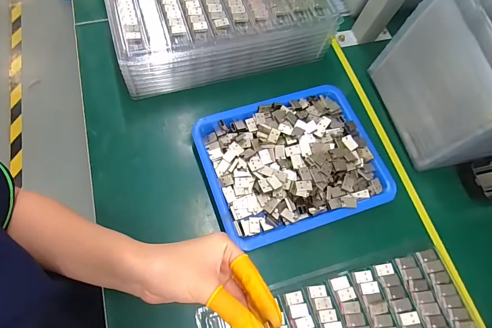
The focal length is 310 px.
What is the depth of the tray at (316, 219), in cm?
38.9
